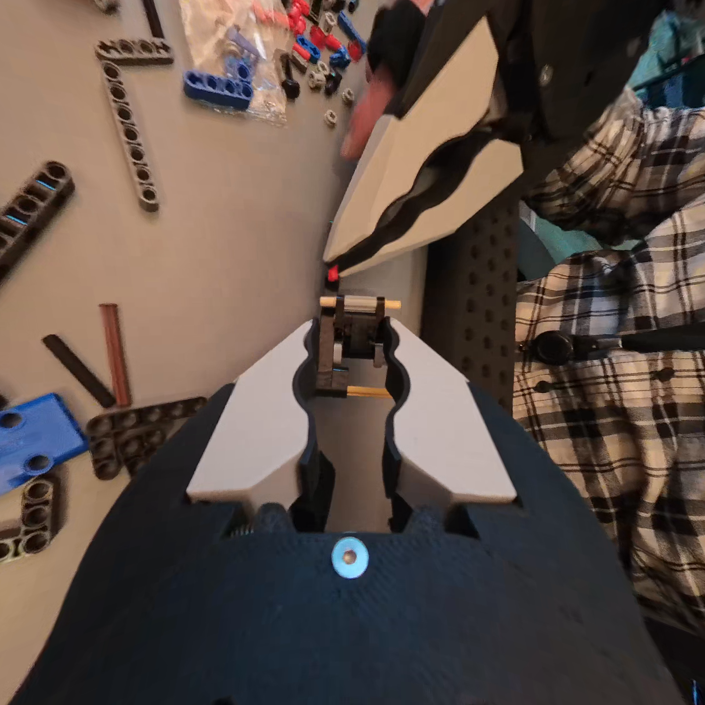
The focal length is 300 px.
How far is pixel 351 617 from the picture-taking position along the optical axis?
0.140 ft

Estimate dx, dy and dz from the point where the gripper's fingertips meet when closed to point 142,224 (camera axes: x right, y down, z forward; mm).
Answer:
(-89, -39, -27)

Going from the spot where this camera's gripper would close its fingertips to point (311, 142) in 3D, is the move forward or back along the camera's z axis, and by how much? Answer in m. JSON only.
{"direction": "forward", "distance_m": 0.024}

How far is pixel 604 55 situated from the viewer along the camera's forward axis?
0.393ft

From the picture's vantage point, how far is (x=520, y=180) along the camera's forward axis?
147 millimetres

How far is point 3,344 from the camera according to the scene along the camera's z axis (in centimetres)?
10.0

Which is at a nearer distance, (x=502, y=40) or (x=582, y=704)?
(x=582, y=704)

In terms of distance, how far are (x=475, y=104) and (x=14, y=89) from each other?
0.561ft

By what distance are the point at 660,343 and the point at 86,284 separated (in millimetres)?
347

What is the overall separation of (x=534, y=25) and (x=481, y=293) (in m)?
0.142

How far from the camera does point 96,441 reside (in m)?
0.104

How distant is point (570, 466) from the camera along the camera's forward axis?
0.249 meters

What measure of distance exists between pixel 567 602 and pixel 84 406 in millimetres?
149

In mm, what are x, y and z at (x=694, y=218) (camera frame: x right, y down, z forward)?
(279, -110, 241)

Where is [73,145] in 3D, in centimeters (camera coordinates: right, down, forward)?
(-10.8, -8.0, 11.5)

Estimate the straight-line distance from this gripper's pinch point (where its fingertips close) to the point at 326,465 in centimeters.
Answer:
7.9

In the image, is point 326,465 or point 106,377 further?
point 326,465

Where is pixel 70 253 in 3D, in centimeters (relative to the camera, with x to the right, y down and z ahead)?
(-10.6, -3.7, 11.2)

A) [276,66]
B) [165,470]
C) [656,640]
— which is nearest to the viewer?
[165,470]

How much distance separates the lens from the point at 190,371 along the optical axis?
0.428ft

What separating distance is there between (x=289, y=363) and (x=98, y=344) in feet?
0.253

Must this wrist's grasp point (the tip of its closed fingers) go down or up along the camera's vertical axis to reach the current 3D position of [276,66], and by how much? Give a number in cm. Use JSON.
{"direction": "up", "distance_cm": 14.4}

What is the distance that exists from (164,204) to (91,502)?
0.403 feet

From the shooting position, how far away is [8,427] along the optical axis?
0.096 m

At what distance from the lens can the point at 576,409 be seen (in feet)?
0.815

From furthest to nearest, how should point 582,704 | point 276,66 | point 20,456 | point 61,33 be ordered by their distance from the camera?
point 276,66 → point 61,33 → point 20,456 → point 582,704

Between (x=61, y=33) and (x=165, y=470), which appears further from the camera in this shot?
(x=61, y=33)
